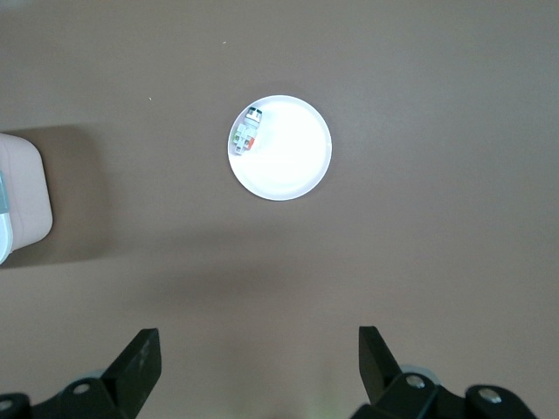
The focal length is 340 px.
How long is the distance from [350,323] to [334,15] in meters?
0.564

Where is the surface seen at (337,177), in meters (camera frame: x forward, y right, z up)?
(0.618, 0.102, 0.061)

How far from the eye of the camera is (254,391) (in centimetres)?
67.2

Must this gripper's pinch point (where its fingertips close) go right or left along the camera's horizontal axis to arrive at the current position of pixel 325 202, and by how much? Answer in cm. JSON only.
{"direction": "right", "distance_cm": 9.1}

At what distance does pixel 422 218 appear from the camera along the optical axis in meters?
0.622

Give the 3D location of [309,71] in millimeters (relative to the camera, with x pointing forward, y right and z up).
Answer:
(597, 50, 248)

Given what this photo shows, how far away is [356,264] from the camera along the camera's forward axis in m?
0.636

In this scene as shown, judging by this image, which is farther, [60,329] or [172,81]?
[60,329]

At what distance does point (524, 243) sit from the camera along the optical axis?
622mm

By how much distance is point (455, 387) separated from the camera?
0.660 m

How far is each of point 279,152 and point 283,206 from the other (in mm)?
99

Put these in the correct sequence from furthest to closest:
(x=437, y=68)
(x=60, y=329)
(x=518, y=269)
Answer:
(x=60, y=329)
(x=518, y=269)
(x=437, y=68)

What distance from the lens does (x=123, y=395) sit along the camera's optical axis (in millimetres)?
116

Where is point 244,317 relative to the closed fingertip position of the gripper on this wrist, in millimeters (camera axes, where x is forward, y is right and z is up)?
(491, -60, -147)

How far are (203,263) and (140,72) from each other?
36.8cm

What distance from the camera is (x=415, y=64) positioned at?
0.591 meters

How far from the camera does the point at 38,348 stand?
0.674m

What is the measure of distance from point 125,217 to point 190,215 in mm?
126

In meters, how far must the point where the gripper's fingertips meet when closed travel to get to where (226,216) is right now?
0.480

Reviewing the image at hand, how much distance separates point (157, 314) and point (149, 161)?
0.296 metres

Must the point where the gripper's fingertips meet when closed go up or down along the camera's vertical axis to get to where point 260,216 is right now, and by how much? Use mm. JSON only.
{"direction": "up", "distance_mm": 50}

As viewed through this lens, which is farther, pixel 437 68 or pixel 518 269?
pixel 518 269

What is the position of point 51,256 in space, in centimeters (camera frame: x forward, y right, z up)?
(65.1, -44.6, -8.8)

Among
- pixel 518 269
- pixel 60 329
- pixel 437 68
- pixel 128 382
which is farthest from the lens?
pixel 60 329

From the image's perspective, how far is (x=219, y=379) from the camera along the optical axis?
26.44 inches

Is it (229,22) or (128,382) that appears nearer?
(128,382)

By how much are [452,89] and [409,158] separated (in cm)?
14.1
